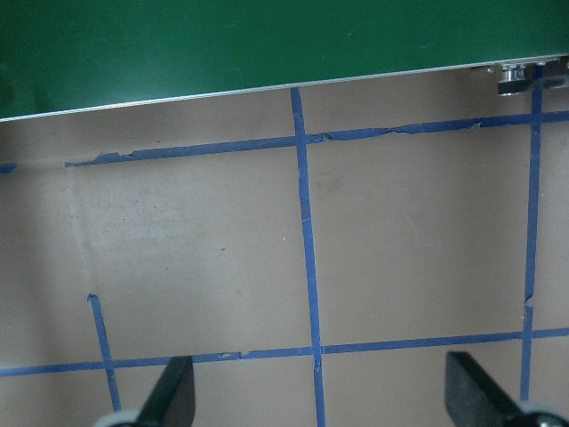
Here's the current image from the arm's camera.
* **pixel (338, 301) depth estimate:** 0.46m
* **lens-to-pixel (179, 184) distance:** 0.44m
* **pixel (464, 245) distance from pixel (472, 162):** 0.09m
